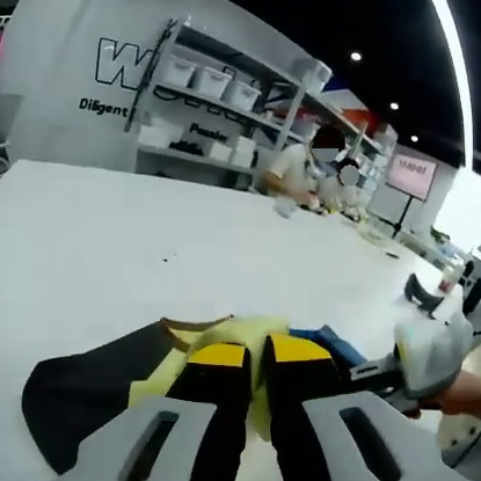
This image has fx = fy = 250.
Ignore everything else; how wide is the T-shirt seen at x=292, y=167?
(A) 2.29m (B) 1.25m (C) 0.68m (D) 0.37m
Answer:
(D)
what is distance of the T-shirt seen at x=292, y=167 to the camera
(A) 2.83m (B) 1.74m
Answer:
(B)
